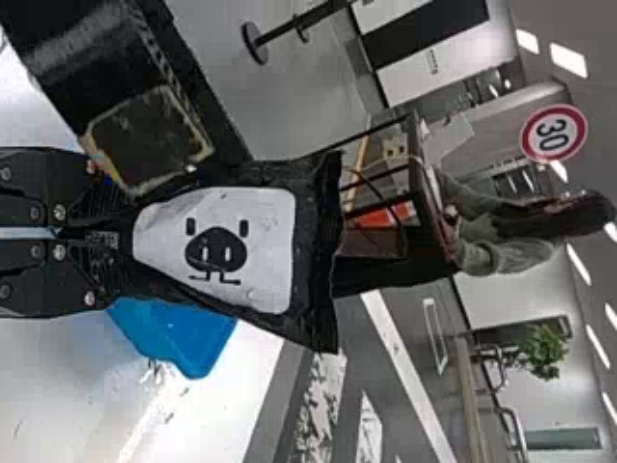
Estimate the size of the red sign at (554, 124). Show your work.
Real size ≈ 41.6 cm
Edge pixels: (554, 105), (554, 161)
Size in the image = 161 − 105 = 56 px
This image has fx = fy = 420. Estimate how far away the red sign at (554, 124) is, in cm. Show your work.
Distance from the camera = focal length × real size / size in the image = 420 × 41.6 / 56 = 312.0 cm
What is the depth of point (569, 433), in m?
6.26
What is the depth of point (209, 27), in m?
2.48
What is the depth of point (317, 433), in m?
2.29
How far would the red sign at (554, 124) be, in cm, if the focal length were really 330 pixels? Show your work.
Distance from the camera = focal length × real size / size in the image = 330 × 41.6 / 56 = 245.1 cm
